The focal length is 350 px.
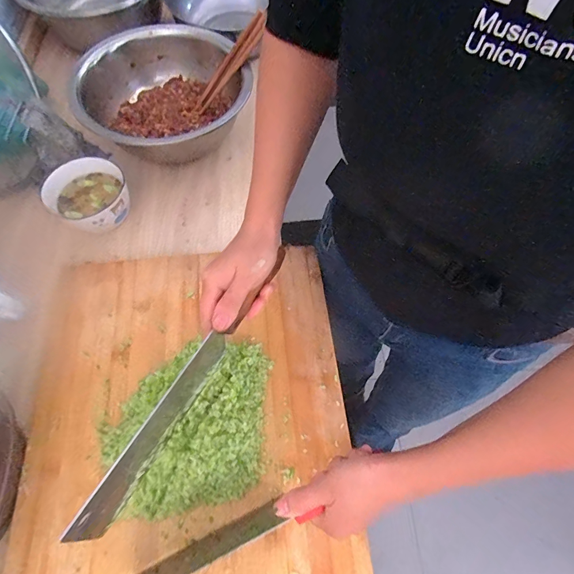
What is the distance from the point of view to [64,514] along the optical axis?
1.209ft

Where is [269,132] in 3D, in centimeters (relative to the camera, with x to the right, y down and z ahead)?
(-1.7, -15.2, 34.5)

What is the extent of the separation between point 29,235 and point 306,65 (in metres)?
0.47

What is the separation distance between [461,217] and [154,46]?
612 mm

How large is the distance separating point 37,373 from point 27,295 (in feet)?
0.36

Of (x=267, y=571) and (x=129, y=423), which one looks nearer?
(x=267, y=571)

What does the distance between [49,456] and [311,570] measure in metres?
0.31

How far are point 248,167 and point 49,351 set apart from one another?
0.40 metres

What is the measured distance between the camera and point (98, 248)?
0.53 meters

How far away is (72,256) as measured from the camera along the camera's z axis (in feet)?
1.72

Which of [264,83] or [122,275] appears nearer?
[264,83]

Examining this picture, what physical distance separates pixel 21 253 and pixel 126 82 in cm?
35.0

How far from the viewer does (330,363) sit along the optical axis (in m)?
0.44

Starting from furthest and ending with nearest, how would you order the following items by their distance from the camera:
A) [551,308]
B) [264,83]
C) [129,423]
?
1. [129,423]
2. [264,83]
3. [551,308]

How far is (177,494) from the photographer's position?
0.36 meters

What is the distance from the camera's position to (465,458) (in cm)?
25.8

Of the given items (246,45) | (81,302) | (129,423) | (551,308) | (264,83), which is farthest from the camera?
(246,45)

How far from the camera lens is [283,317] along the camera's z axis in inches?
18.49

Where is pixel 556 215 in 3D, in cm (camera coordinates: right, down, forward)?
(24.2, -6.4, 31.3)

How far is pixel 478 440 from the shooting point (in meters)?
0.26

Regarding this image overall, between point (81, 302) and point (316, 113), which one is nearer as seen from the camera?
point (316, 113)

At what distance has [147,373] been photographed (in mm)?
430

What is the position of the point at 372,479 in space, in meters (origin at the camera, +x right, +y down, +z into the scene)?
(0.070, 0.157, 0.285)
